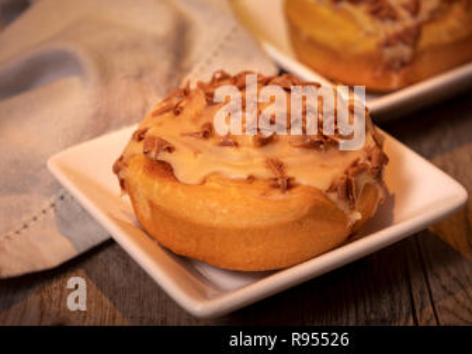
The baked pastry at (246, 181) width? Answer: 9.5 centimeters
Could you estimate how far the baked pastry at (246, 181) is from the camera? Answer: 39.3 centimeters
